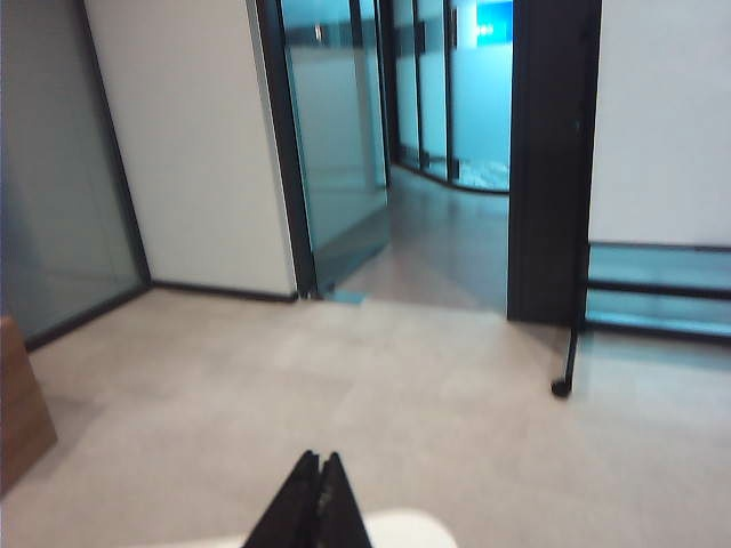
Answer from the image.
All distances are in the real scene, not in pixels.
Q: What is the Euclidean distance between point (128, 126) and point (587, 370)? Tell me briefly.
A: Close to 8.1 feet.
Q: Quick one: depth of point (667, 212)? Tell me briefly.
A: Depth: 5.4 feet.
Q: Work out which of point (184, 448) and point (254, 48) is closer to the camera. Tell me briefly.
A: Closer: point (184, 448)
Q: What's the depth to point (556, 489)? Tell me briefly.
A: 4.6 feet from the camera.
Q: Compute the depth of point (128, 126) in camera coordinates. Tell me briefly.
A: Close to 8.9 feet.
Q: How far away does point (587, 370) sit from the point where this was shot? Answer in a sentence.
A: I'd estimate 6.3 feet.
Q: Determine the distance from point (631, 190) to point (254, 48). Tell me briefly.
A: Best guess: 5.3 feet.
Q: In this picture, how far from the camera is point (631, 190)? Tell me briefly.
A: Roughly 5.5 feet.
